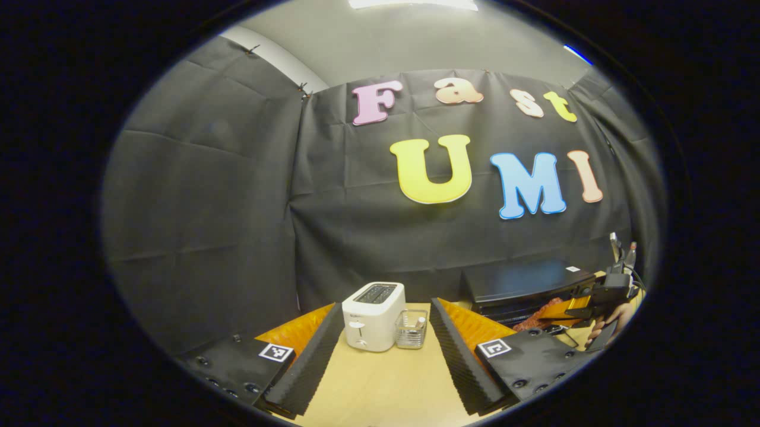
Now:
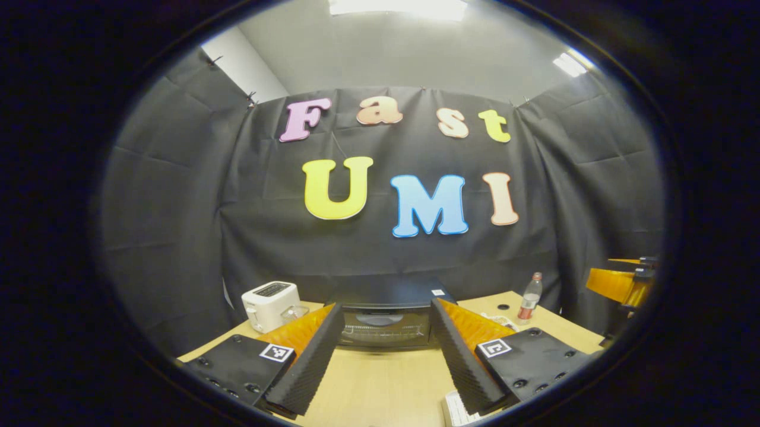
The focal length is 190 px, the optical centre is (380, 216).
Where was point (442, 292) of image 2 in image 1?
[576, 268]
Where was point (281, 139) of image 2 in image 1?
[355, 122]
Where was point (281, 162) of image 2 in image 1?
[360, 146]
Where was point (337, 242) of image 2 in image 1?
[444, 230]
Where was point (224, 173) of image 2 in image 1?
[290, 163]
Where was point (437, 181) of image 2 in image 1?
[533, 159]
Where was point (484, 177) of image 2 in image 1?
[569, 154]
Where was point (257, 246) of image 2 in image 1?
[343, 242]
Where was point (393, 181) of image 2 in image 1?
[493, 159]
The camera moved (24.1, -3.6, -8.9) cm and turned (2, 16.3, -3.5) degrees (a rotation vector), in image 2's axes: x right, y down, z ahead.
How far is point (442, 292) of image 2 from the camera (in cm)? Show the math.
Same point in image 1: (576, 268)
Lens distortion: too large to triangulate
Depth ≈ 48.6 cm
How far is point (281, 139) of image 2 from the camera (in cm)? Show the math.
Same point in image 1: (355, 122)
Lens distortion: too large to triangulate
Depth ≈ 97.8 cm
